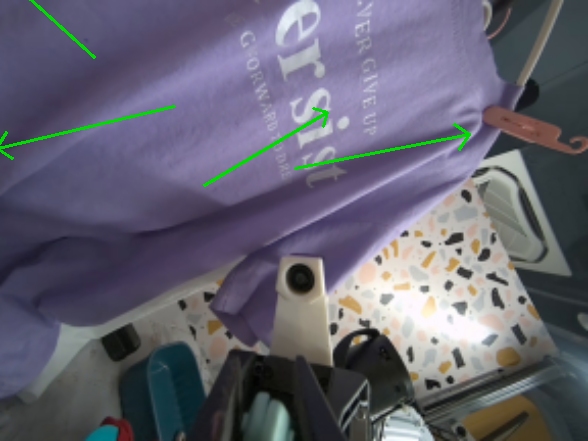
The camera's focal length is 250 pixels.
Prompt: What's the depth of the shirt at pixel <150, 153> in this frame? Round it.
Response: Somewhere near 0.19 metres.

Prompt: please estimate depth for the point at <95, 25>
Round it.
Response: The point at <95, 25> sits about 0.14 metres away.

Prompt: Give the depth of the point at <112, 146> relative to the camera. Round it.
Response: Close to 0.17 metres.

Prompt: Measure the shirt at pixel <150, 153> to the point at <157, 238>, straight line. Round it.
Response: Around 0.11 metres.

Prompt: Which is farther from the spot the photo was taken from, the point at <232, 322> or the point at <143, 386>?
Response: The point at <143, 386> is the farther one.

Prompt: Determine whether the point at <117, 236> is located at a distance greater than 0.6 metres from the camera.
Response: No.

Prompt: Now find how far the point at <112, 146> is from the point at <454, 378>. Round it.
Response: Close to 1.00 metres.

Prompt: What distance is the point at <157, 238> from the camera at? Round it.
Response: Close to 0.26 metres.

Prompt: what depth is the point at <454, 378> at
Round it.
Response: The depth is 0.78 metres.

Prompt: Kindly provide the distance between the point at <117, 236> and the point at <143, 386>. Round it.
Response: Somewhere around 0.26 metres.

